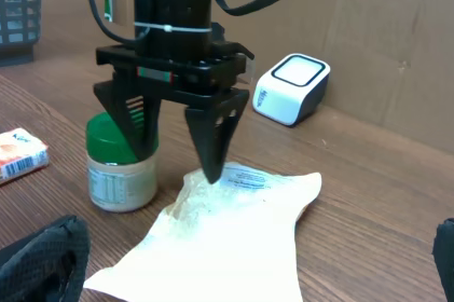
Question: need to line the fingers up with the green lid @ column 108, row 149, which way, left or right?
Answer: left

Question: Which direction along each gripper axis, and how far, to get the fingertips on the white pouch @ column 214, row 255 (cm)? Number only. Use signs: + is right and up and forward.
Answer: [-4.7, -16.0, 13.9]

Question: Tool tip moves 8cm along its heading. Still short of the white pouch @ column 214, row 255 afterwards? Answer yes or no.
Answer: Yes

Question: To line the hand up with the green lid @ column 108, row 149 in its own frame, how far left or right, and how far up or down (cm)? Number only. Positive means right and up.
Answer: [-14.5, -9.3]

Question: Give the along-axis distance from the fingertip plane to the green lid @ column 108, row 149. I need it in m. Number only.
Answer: 0.194

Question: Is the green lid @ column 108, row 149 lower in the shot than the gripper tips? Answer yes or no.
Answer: No

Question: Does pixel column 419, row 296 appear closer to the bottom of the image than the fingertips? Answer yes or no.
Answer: Yes

